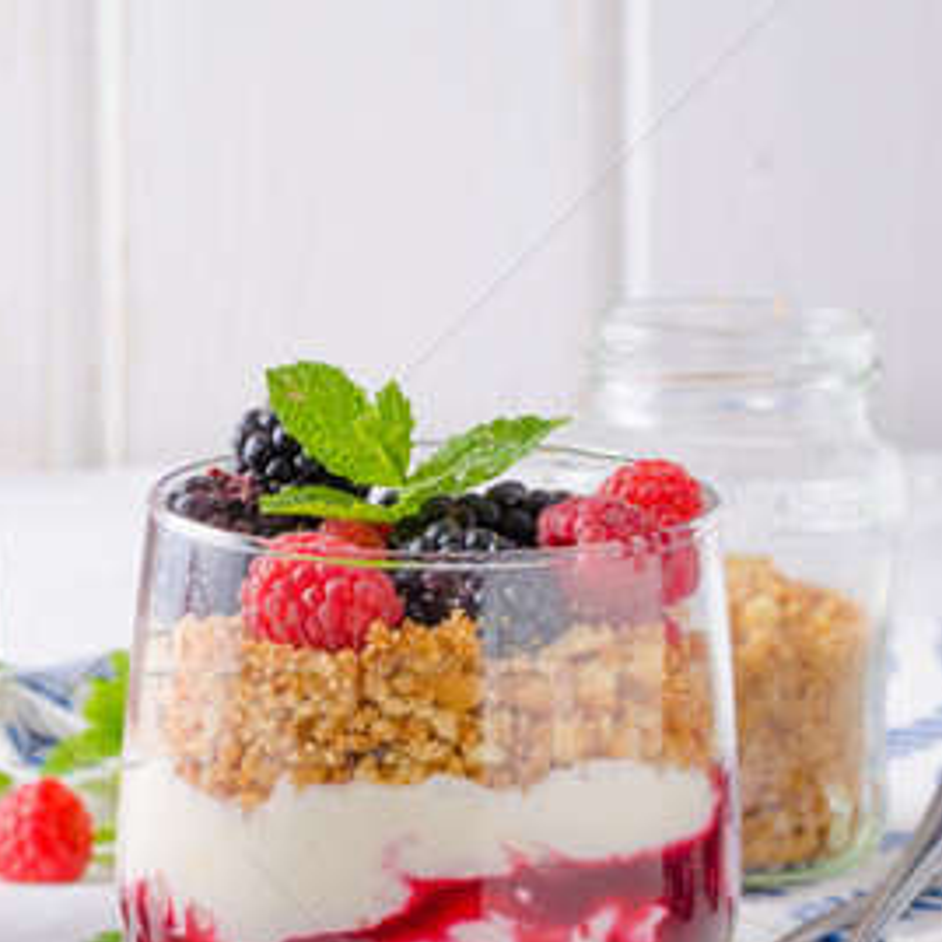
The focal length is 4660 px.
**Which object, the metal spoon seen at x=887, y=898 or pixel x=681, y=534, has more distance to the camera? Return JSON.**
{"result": "metal spoon seen at x=887, y=898"}

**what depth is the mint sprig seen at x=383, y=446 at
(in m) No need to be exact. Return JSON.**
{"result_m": 0.62}

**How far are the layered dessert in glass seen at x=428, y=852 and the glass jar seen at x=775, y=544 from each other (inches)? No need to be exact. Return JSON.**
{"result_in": 9}

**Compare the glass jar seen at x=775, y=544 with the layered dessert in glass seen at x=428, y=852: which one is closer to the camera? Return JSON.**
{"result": "layered dessert in glass"}

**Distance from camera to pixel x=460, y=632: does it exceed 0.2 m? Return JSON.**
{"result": true}

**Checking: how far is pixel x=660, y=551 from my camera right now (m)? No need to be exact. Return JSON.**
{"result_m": 0.60}

